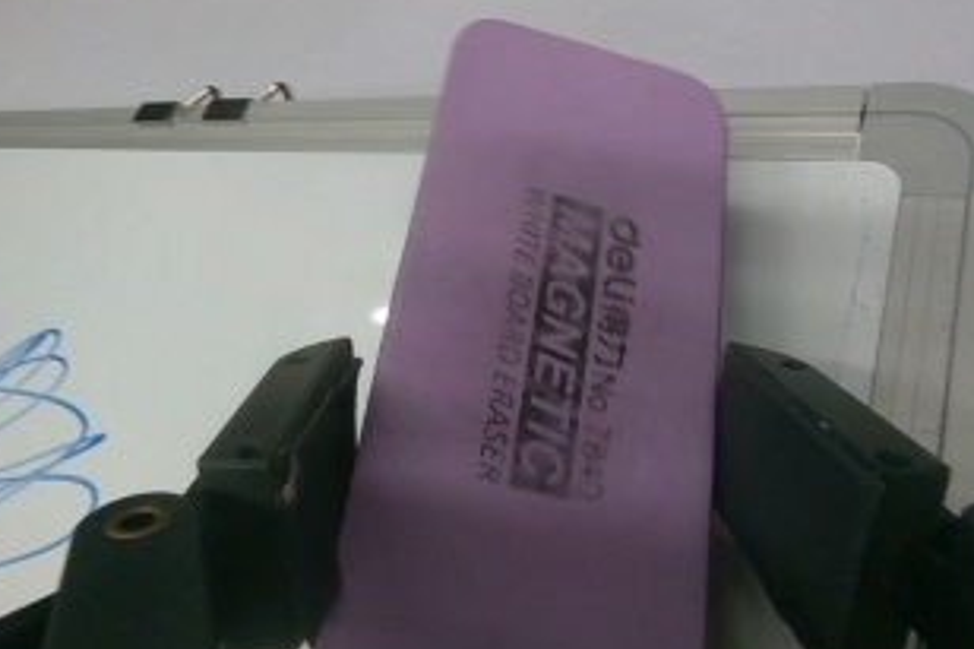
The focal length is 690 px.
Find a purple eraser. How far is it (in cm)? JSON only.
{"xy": [517, 622], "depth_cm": 8.2}
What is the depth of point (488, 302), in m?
0.094
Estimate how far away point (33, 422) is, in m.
0.196
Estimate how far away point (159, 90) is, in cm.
26.0
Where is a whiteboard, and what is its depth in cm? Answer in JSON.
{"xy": [61, 296], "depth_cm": 21.5}
